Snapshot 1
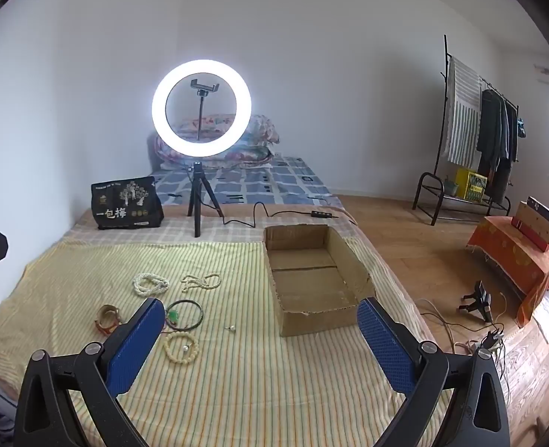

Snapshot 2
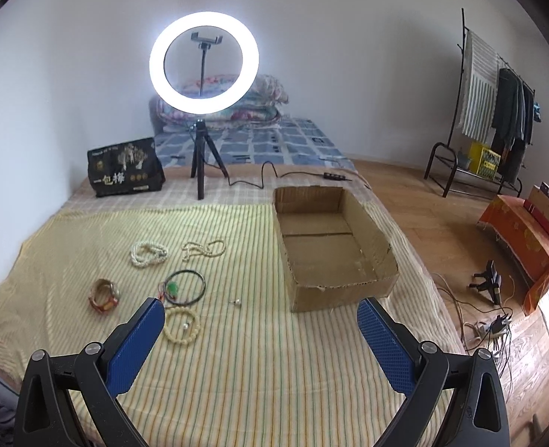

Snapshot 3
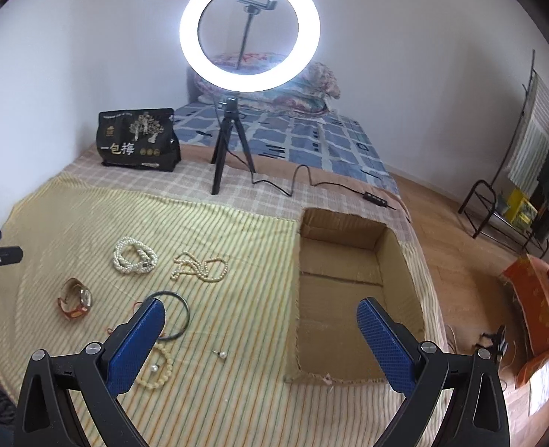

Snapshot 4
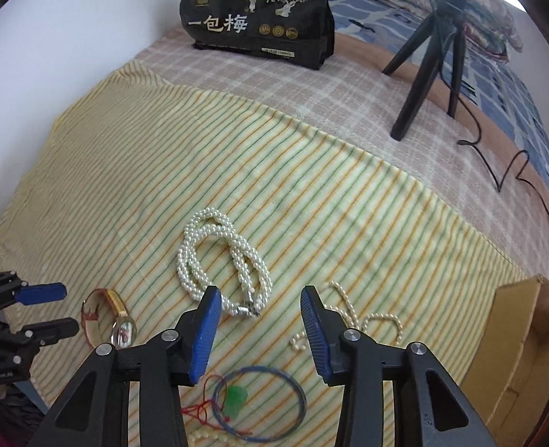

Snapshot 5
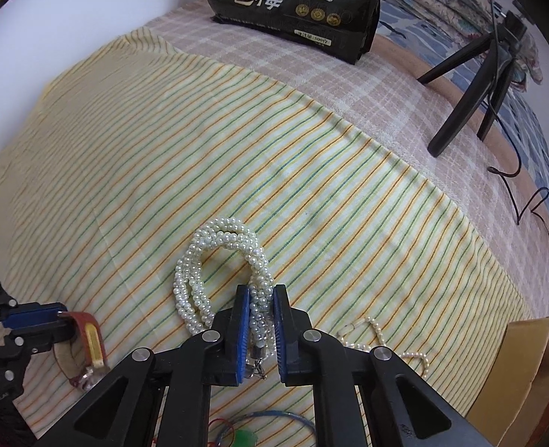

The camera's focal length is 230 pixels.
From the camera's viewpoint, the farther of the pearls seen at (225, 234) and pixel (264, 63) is pixel (264, 63).
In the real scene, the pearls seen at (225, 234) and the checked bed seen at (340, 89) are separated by 17.5 cm, point to point.
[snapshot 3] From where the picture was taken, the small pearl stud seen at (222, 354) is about 22.8 cm away.
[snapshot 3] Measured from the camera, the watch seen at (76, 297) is 22.5 cm away.
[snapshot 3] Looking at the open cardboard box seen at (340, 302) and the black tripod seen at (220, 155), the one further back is the black tripod.
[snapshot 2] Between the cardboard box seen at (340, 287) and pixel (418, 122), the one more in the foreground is the cardboard box seen at (340, 287).
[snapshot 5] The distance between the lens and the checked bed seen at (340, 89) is 18.8 cm.
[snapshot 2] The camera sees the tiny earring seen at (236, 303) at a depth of 31.4 cm.
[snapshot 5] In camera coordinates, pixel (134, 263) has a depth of 12.6 cm.
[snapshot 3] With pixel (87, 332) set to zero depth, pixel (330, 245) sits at 19.6 cm.
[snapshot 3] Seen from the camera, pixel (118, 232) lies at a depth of 33.2 cm.
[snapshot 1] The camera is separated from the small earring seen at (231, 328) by 33.8 cm.
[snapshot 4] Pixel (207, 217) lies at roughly 18.1 cm from the camera.
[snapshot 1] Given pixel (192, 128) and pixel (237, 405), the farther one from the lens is pixel (192, 128).
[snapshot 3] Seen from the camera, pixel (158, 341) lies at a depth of 22.4 cm.
